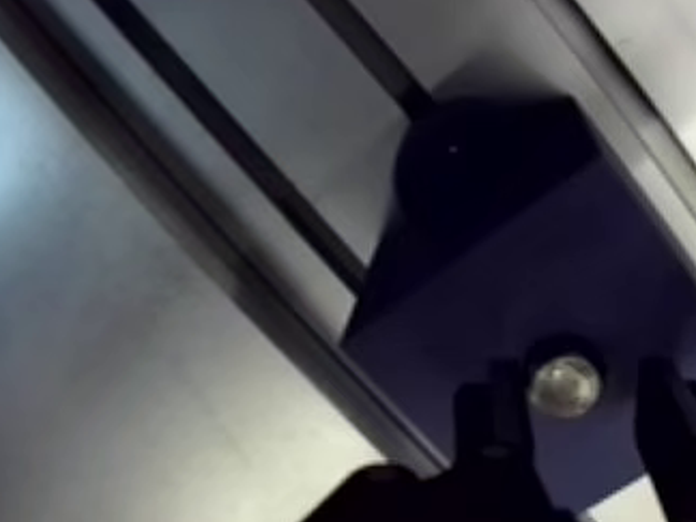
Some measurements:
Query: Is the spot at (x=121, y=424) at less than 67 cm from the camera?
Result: yes
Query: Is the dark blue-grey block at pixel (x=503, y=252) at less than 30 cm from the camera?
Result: yes
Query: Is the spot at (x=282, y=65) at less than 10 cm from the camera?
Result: no
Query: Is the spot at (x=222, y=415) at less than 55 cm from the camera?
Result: yes
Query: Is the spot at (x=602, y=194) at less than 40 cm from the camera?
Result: yes
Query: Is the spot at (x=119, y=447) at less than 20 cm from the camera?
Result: no
